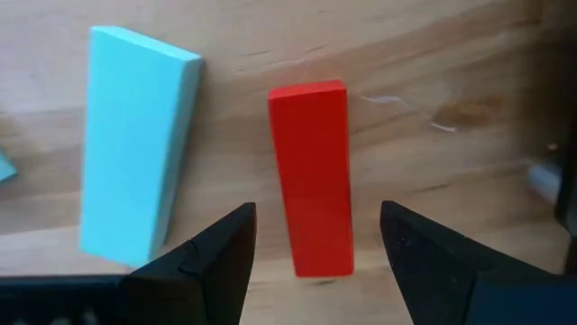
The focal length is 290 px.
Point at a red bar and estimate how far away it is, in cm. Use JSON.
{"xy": [310, 171], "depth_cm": 10.3}
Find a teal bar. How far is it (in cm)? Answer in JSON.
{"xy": [135, 143], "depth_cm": 10.4}
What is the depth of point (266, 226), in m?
0.143
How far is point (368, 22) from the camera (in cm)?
10.5
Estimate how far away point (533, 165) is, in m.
0.124
